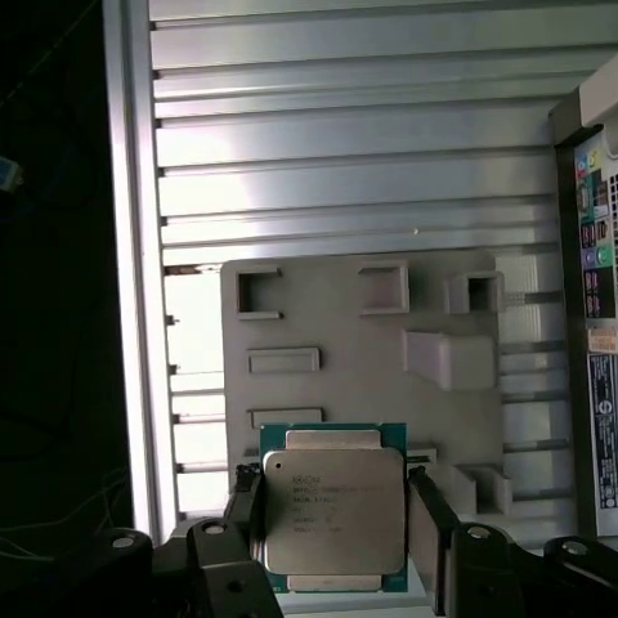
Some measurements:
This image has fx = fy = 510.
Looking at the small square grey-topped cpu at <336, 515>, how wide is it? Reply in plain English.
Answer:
The small square grey-topped cpu at <336, 515> is roughly 1.6 in across.
